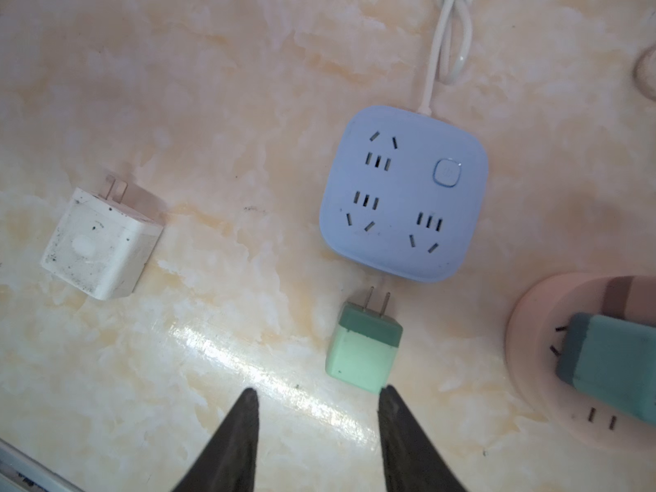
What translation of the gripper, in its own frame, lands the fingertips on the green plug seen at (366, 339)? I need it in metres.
right: 0.034, down: 0.042, forward: 0.071

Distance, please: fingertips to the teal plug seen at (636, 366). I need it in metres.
0.156

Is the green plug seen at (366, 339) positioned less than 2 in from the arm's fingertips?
nope

